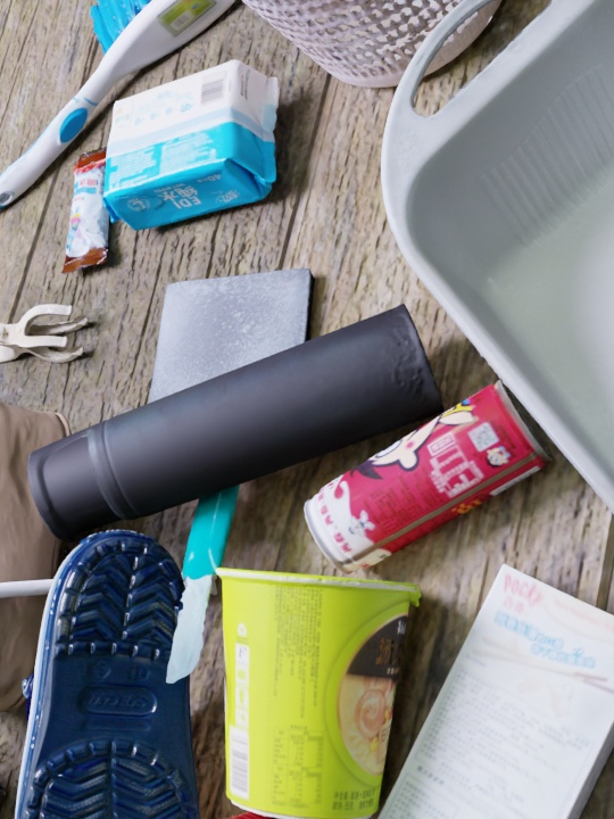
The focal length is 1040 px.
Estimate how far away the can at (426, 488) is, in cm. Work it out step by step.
Edges: (315, 543), (525, 422)
Physical size across the line of sight ≈ 13.6 cm
Size in the image = √((525 − 315)² + (543 − 422)²) = 242 px
Depth = focal length × physical size / size in the image = 1040 × 13.6 / 242 = 58.4 cm
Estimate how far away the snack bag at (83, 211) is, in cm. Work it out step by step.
Edges: (97, 150), (84, 268)
Physical size across the line of sight ≈ 9.4 cm
Size in the image = √((97 − 84)² + (268 − 150)²) = 119 px
Depth = focal length × physical size / size in the image = 1040 × 9.4 / 119 = 82.2 cm
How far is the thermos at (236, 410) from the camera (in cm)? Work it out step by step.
Edges: (37, 509), (427, 357)
Physical size across the line of sight ≈ 25.3 cm
Size in the image = √((427 − 37)² + (509 − 357)²) = 419 px
Depth = focal length × physical size / size in the image = 1040 × 25.3 / 419 = 62.8 cm
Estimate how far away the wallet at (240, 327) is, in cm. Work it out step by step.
Edges: (148, 401), (309, 270)
Physical size across the line of sight ≈ 14.2 cm
Size in the image = √((309 − 148)² + (401 − 270)²) = 208 px
Depth = focal length × physical size / size in the image = 1040 × 14.2 / 208 = 71.0 cm
